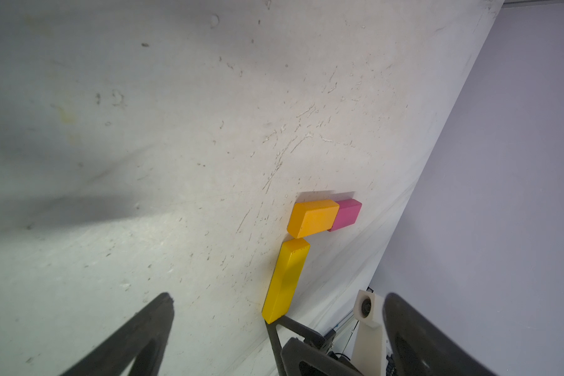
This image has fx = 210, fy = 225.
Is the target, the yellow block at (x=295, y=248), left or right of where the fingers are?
Right.
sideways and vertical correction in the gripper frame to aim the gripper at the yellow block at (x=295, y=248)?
1.4 centimeters to the right / 5.8 centimeters down.
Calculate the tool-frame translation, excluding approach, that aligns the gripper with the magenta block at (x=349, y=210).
8.3 centimeters to the right / 5.3 centimeters down.
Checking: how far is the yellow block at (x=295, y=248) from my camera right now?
20.8 centimeters.
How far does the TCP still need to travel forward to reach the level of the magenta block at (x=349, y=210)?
15.2 centimeters.
